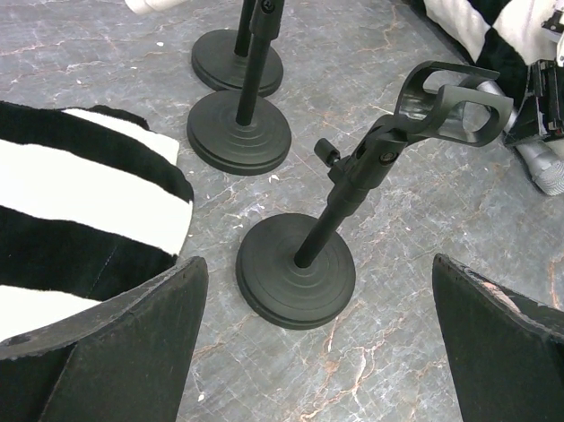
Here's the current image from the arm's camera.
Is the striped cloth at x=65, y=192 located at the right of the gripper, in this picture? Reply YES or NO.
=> NO
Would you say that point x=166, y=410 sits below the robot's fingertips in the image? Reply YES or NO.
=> YES
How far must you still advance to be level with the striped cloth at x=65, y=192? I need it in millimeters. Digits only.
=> 121
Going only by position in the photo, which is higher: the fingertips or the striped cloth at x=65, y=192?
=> the striped cloth at x=65, y=192
